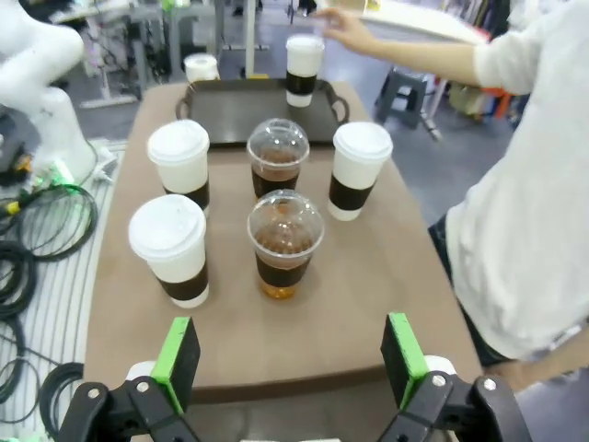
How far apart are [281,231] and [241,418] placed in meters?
0.242

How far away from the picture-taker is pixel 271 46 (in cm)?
311.9

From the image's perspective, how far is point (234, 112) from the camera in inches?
30.00

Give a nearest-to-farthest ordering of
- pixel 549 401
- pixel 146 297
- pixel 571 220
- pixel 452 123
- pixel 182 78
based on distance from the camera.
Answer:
pixel 571 220 → pixel 146 297 → pixel 549 401 → pixel 182 78 → pixel 452 123

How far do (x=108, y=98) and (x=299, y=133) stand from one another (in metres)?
2.443

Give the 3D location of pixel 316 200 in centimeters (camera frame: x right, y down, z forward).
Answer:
(3.9, -5.4, 61.4)

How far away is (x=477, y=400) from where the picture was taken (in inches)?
3.20

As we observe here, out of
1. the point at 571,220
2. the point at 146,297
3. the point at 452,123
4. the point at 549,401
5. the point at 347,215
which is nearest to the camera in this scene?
the point at 571,220

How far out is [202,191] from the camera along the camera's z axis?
50.6 centimetres

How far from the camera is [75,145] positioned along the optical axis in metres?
0.714

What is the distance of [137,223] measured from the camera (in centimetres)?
34.5

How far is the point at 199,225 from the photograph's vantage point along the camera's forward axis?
0.354 metres

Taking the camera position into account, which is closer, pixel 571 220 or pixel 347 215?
pixel 571 220

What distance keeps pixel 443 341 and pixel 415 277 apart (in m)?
0.118

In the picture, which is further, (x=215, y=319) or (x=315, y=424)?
(x=215, y=319)

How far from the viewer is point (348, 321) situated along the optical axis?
0.472 meters

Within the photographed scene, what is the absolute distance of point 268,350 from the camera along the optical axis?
1.432 ft

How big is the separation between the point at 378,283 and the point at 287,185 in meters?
0.211

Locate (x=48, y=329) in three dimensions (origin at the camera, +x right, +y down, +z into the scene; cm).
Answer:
(-50.7, 20.4, 52.9)

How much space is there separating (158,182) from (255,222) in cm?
32.8

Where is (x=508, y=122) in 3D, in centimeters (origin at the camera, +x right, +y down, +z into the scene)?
(219.6, -110.9, 281.3)

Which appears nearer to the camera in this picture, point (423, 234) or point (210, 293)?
point (210, 293)

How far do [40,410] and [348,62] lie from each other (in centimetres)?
347.1
